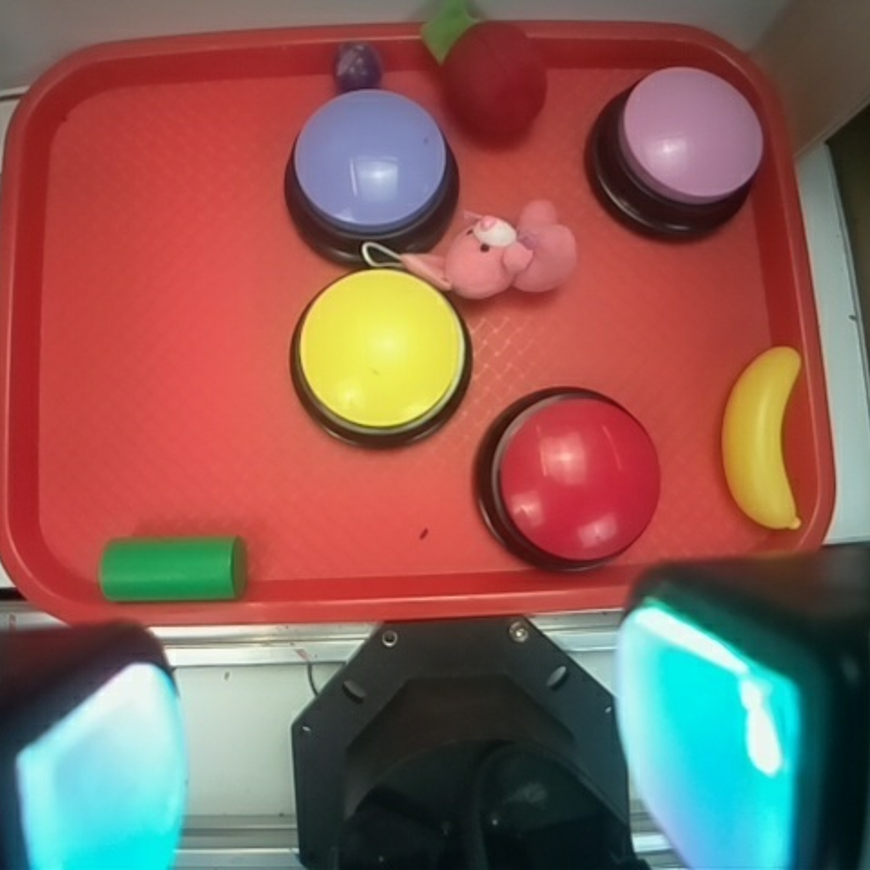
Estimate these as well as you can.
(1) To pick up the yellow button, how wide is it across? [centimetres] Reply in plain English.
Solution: The real width of the yellow button is roughly 7.3 centimetres.
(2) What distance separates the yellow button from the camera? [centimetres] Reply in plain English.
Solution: From the viewpoint of this photo, the yellow button is 25.9 centimetres away.
